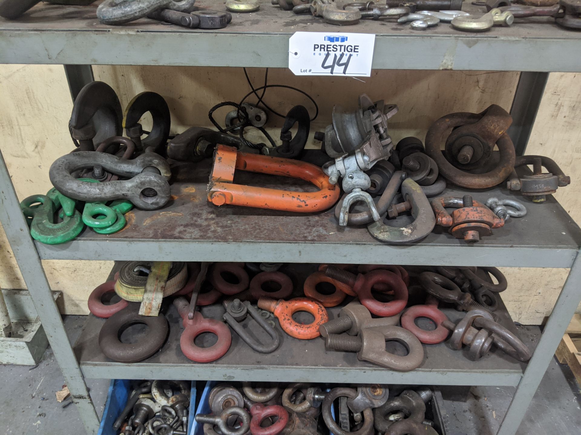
What depth does the camera see the red painted eye bolt at x=371, y=283 at?
Options: 241cm | 133cm

133cm

As seen in the photo, which lies farther from the camera: pixel x=152, y=215 or the paper auction tag at x=331, y=53?
Options: pixel x=152, y=215 | the paper auction tag at x=331, y=53

pixel x=152, y=215

I need the actual distance from the paper auction tag at x=331, y=53 to the red painted eye bolt at x=371, y=283, not the on-screen one.
Options: 94cm | 149cm | 234cm | 60cm

60cm

